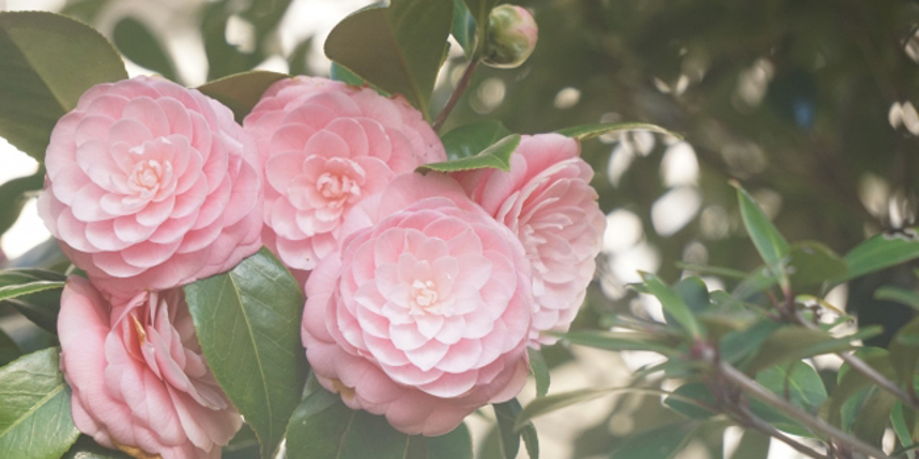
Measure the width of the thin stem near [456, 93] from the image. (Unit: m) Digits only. 0.003
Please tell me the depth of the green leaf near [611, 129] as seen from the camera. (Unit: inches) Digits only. 17.0
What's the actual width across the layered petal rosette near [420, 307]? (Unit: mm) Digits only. 79
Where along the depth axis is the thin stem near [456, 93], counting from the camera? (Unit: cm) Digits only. 45.3
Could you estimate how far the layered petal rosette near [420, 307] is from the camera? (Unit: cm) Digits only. 39.4
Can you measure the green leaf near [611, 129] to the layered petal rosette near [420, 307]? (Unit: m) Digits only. 0.092
